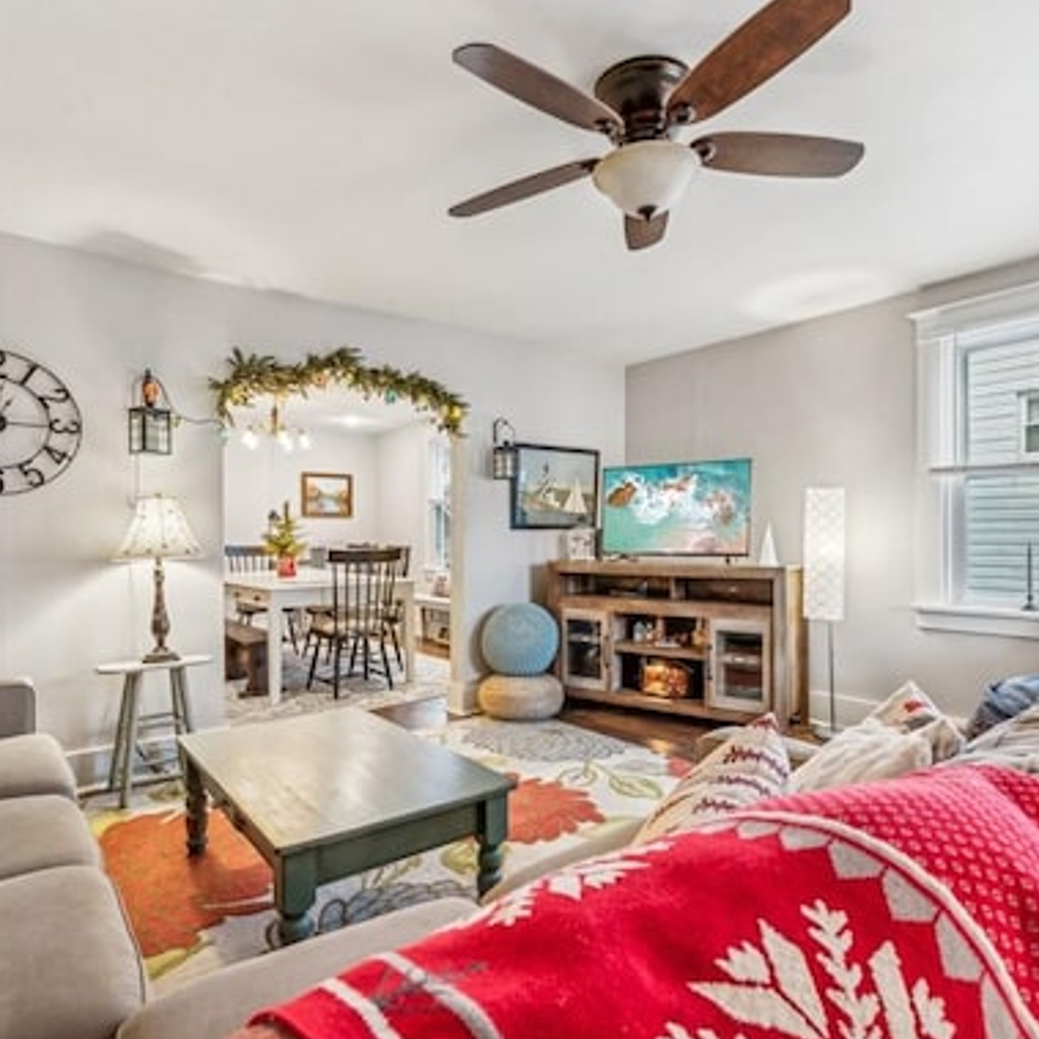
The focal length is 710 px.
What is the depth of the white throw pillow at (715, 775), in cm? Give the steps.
Edge pixels: (635, 835), (789, 779)
True span: about 23.5 cm
Apparent span = sqrt((789 - 635)^2 + (835 - 779)^2) = 164 px
Distance = focal length * true span / apparent span = 710 * 23.5 / 164 = 101.7 cm
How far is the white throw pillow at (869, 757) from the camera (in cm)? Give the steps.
Edge pixels: (791, 775), (932, 751)
True span: about 21.0 cm
Apparent span = sqrt((932 - 791)^2 + (775 - 751)^2) = 143 px
Distance = focal length * true span / apparent span = 710 * 21.0 / 143 = 104.3 cm
